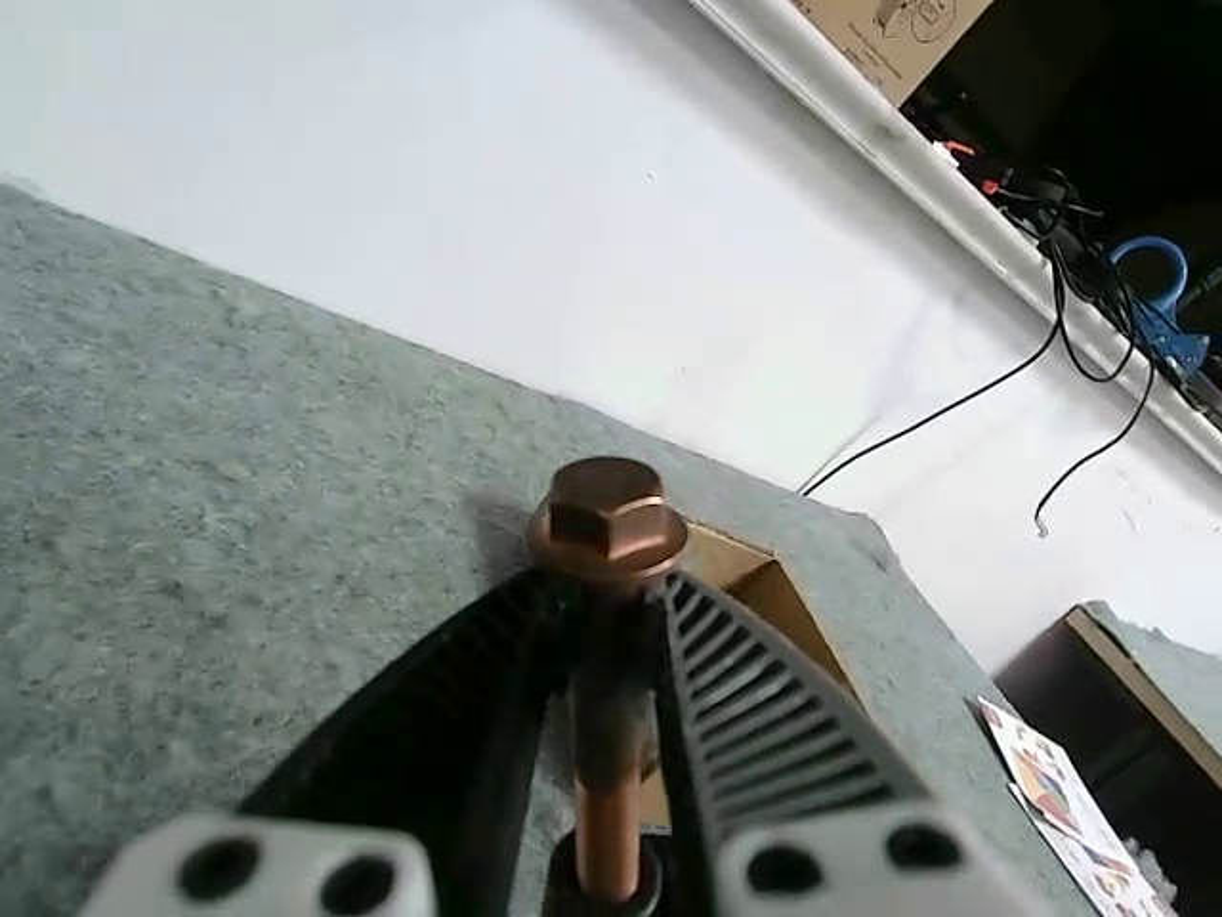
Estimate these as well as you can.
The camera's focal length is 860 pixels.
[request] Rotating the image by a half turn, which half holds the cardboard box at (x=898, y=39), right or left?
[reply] left
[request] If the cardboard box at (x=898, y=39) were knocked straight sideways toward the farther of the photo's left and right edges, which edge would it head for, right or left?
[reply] left
